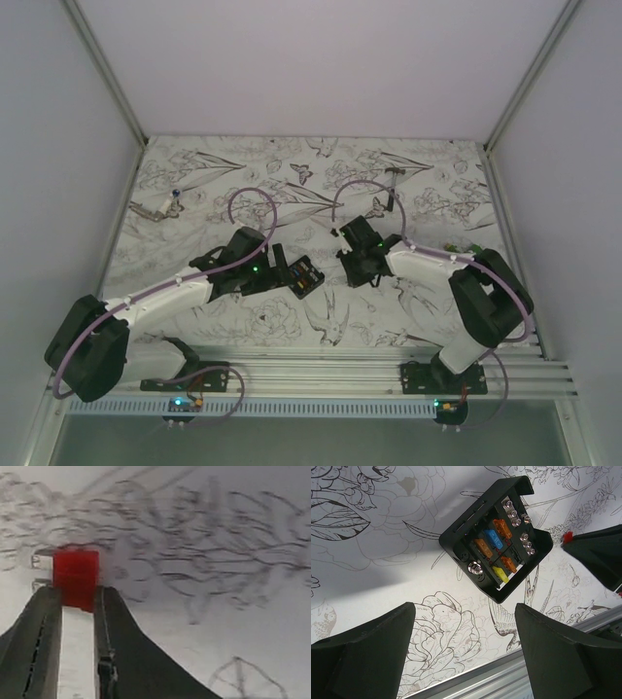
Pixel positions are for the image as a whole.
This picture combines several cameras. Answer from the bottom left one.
**What's the depth to the small red fuse @ [78, 573] in centimeters? Just the number.**
14.6

**Quick check: width of the small red fuse @ [78, 573] in centimeters? Just the number.**
1.3

